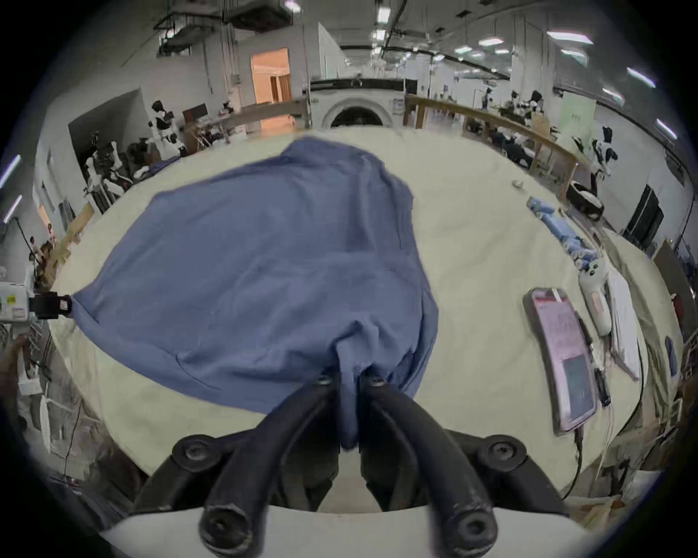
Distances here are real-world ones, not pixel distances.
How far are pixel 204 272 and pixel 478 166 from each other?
2.146ft

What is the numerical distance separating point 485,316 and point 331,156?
398 millimetres

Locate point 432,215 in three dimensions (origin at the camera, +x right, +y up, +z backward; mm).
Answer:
(121, 92, -275)

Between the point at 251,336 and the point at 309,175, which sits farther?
the point at 309,175

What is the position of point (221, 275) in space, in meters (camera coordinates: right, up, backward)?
(-0.141, 0.004, -0.202)

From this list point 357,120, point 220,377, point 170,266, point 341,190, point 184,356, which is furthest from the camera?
point 357,120

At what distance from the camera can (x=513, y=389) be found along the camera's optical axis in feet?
0.408

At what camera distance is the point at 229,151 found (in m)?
0.675

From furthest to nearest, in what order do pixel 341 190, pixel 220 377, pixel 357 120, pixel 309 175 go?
pixel 357 120, pixel 309 175, pixel 341 190, pixel 220 377

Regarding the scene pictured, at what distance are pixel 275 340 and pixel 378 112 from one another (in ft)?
4.665

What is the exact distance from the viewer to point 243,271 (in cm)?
20.8

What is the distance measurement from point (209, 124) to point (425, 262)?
1896 millimetres

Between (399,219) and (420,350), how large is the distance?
0.538 ft

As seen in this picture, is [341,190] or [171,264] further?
[341,190]

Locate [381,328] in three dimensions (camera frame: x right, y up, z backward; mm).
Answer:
(21, -33, -134)

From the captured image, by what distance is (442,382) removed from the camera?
0.139 m

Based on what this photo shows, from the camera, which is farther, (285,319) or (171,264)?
(171,264)

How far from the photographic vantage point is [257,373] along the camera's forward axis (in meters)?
0.124

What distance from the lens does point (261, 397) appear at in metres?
0.118

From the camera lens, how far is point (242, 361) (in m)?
0.125

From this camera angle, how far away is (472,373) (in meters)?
0.141

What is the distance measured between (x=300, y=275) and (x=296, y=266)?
1.5 cm

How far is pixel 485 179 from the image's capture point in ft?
1.266
